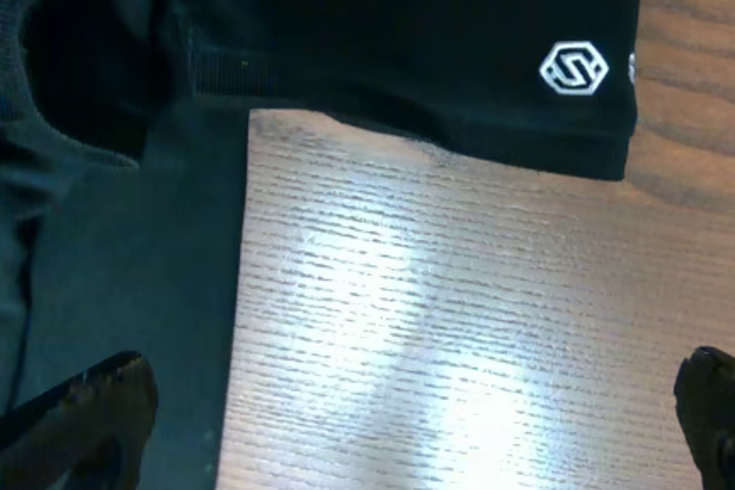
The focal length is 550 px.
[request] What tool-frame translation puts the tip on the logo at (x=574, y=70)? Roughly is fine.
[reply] 5 cm to the right, 3 cm up, 9 cm forward
